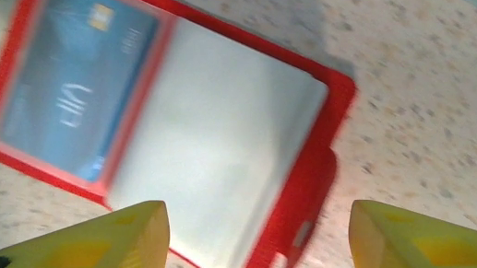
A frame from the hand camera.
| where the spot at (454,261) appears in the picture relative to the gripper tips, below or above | below |
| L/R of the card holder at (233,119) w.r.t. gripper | left |
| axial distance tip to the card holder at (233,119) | 70 mm |
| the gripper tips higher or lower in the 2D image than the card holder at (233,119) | lower |
